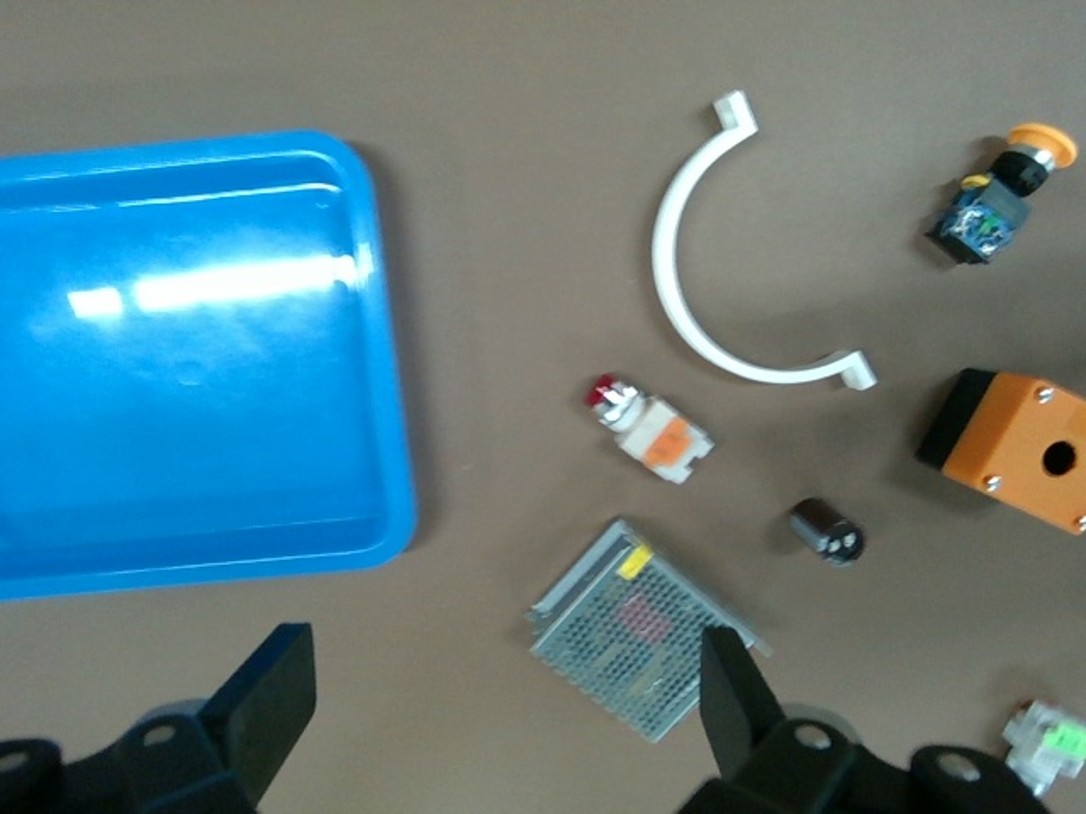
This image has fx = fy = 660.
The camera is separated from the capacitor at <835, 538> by 40 cm.
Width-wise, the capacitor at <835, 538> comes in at 3 cm.
